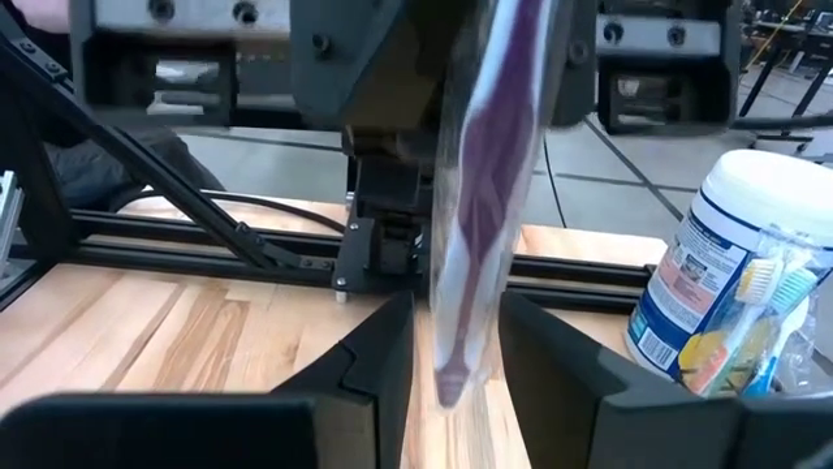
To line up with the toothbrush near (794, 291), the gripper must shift right.
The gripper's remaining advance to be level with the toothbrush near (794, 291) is fourteen centimetres.
